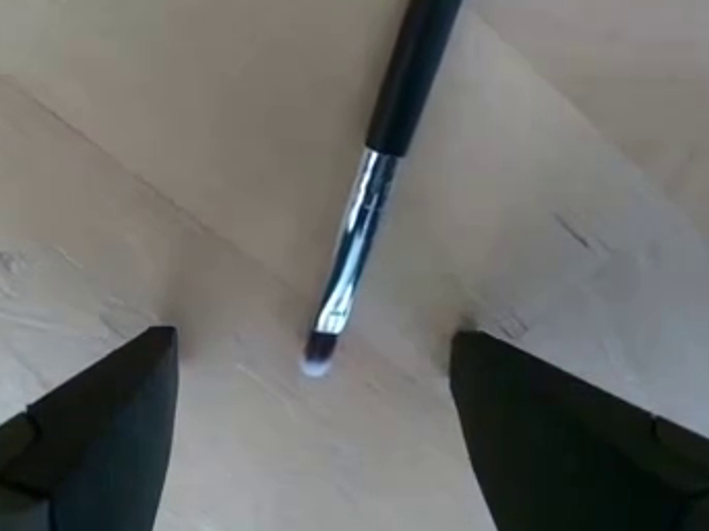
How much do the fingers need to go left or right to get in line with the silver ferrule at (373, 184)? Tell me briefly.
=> 6 millimetres right to line up with the silver ferrule.
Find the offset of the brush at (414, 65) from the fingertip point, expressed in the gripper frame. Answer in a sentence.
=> The fingertips need to go 10 millimetres right, 47 millimetres up and 3 millimetres back.
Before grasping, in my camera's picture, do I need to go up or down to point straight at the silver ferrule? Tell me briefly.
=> Move the hand up.
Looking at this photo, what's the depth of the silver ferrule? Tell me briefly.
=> 98 millimetres from the camera.
